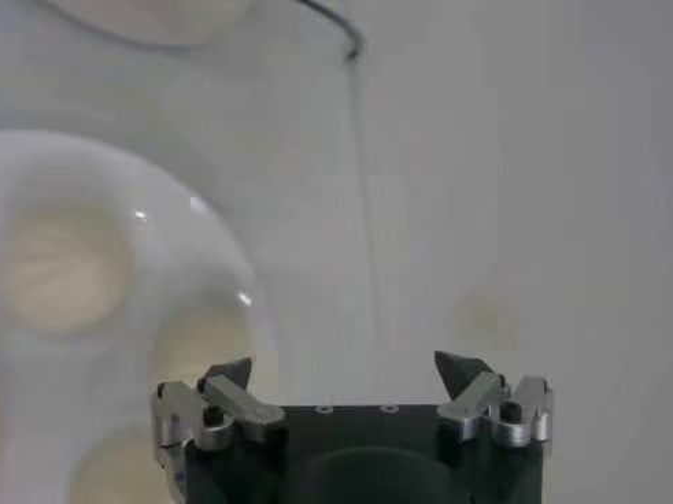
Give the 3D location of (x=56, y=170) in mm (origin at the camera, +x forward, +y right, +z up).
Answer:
(295, -185, 54)

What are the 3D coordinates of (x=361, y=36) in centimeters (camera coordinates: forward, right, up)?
(61.7, 3.3, 29.2)

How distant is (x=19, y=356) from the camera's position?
27.0 cm

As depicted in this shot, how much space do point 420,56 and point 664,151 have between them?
29.0cm

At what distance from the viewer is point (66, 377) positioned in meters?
0.287

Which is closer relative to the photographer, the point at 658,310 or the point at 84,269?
the point at 84,269

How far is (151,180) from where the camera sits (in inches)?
13.40

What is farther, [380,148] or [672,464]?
[380,148]

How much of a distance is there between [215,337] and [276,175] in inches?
7.20

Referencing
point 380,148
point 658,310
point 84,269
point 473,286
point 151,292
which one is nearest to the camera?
point 84,269

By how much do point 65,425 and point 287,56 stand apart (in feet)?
1.393

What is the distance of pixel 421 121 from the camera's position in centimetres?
55.1

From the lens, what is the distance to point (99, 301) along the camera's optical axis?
31.0cm

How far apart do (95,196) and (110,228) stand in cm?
2.4

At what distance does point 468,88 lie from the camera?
1.694ft

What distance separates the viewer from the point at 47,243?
29.1 cm

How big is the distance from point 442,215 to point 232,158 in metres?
0.241

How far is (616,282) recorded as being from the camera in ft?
1.321

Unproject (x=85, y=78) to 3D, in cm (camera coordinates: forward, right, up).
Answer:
(33.8, -19.0, 13.1)

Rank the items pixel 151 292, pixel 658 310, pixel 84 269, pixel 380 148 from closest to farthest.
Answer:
pixel 84 269 → pixel 151 292 → pixel 658 310 → pixel 380 148

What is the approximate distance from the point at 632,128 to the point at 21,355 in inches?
19.92

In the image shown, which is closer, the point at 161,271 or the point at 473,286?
the point at 161,271

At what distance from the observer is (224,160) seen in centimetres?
42.3
